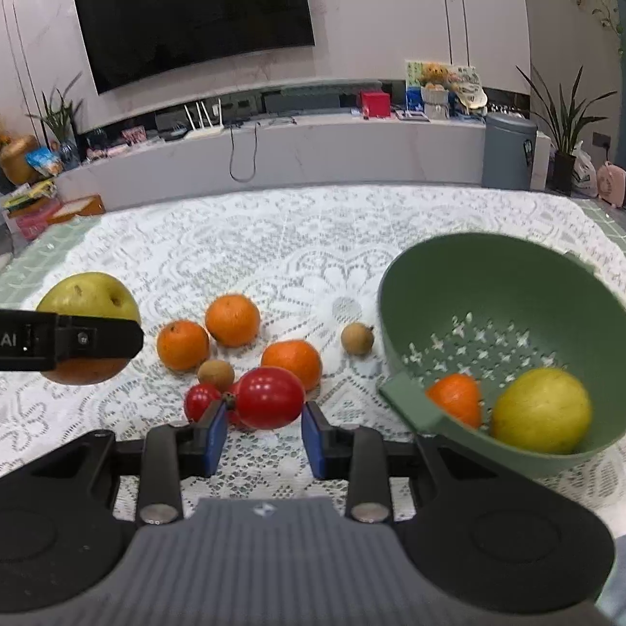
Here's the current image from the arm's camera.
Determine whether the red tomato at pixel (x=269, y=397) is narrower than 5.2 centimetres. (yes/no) Yes.
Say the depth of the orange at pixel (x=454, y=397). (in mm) ~188 millimetres.
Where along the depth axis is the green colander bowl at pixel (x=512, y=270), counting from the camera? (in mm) ~245 millimetres.
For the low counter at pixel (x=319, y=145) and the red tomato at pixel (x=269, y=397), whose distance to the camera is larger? The low counter.
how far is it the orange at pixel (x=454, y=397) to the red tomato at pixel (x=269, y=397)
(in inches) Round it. ~5 inches.
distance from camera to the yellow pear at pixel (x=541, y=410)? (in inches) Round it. ~6 inches.
